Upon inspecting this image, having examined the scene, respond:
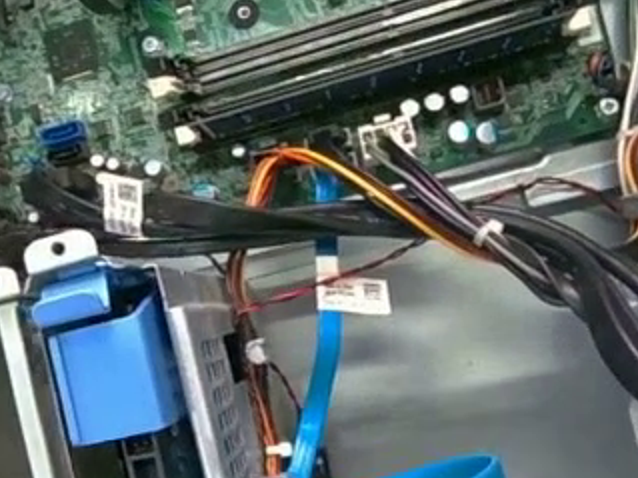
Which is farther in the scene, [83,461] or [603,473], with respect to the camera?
[603,473]

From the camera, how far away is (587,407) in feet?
1.048

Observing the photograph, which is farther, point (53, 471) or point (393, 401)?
point (393, 401)

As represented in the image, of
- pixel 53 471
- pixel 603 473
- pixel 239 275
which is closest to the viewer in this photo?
pixel 53 471

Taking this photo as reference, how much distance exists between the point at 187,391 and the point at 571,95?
19.9 centimetres

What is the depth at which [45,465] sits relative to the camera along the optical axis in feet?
0.570

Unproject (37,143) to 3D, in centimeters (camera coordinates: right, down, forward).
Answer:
(-11.8, -4.1, 32.4)

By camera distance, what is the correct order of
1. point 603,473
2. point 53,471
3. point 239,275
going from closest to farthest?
point 53,471, point 239,275, point 603,473

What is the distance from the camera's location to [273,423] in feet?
0.830

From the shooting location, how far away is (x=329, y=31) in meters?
0.312

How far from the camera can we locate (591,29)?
1.025 feet

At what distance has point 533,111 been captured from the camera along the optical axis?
12.30 inches

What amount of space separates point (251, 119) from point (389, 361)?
0.112 meters

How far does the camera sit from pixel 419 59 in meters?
0.286

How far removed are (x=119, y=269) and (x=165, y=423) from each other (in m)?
0.037

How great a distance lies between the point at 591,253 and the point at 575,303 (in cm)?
1.6

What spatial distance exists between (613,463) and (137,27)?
0.255m

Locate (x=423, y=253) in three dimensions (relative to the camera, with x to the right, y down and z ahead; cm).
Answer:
(4.0, 0.6, 32.9)

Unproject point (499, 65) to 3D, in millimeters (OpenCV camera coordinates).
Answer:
(65, -63, 313)

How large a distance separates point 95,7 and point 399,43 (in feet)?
0.374

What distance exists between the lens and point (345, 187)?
0.280m

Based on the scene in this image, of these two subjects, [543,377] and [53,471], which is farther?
[543,377]

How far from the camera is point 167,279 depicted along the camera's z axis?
0.628 ft
